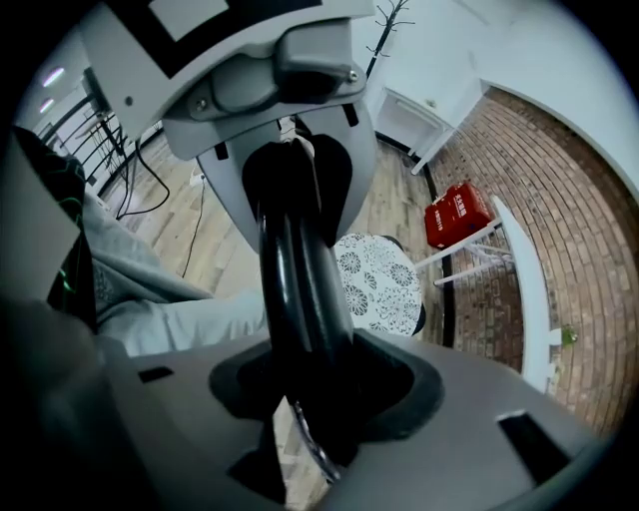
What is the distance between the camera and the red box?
915 mm
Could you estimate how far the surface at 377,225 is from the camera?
1122 mm
